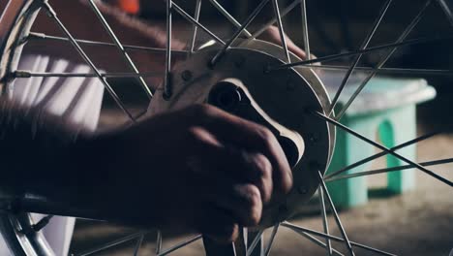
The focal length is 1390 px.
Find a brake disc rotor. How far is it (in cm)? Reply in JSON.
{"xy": [271, 103], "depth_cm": 109.2}
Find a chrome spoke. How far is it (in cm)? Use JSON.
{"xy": [101, 44], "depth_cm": 124.2}
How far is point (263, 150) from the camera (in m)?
0.983
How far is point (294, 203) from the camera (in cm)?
112.8
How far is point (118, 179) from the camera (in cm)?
99.1
